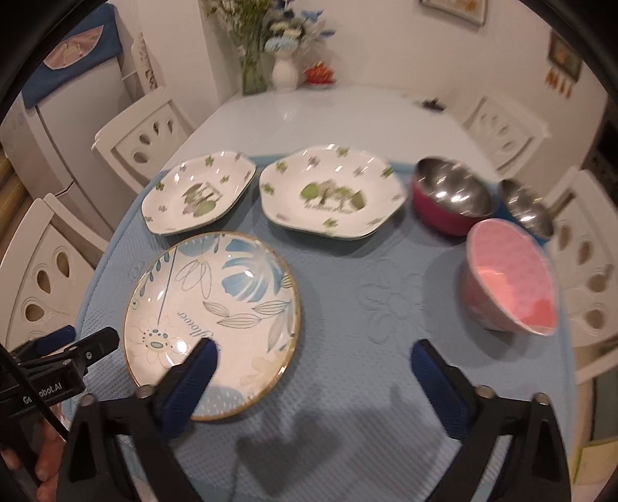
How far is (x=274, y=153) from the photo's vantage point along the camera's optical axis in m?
0.40

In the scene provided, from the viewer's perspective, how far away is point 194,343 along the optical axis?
8.50 inches

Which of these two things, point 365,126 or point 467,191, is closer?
point 467,191

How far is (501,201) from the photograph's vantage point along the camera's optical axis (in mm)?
232

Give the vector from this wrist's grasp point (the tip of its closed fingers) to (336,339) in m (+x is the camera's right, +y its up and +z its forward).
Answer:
(0.023, -0.026, 0.088)

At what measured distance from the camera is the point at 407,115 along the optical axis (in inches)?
19.91

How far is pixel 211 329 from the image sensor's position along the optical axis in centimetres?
22.4

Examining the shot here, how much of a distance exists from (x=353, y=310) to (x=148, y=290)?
23.6cm

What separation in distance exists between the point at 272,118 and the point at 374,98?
1.139 feet

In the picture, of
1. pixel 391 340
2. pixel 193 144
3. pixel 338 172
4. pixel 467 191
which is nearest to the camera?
pixel 391 340

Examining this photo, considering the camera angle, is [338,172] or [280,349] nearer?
[280,349]

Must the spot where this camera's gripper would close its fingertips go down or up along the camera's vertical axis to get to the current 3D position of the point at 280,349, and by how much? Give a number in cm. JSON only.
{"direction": "down", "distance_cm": 3.0}

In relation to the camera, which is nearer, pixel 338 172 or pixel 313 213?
pixel 313 213

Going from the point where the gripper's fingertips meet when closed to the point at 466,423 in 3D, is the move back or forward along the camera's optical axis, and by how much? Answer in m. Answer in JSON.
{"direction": "back", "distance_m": 0.074}

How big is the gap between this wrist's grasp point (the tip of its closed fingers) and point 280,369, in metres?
0.07

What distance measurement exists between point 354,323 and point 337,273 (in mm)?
59

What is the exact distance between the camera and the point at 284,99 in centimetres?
58.7

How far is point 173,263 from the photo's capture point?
0.824ft

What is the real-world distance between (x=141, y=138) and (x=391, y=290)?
662 millimetres

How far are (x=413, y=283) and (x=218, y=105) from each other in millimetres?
816

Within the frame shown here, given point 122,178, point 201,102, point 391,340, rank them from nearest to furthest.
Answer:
1. point 391,340
2. point 122,178
3. point 201,102

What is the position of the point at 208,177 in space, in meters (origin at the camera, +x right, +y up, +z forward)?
(-0.173, 0.163, 0.352)

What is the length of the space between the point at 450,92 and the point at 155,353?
1.13 m

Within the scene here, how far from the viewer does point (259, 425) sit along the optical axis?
0.18 metres

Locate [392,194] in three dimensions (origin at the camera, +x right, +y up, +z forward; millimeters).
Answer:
(105, 103, 283)

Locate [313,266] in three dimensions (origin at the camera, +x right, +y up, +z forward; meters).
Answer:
(0.003, 0.008, 0.259)

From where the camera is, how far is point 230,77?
2.004ft
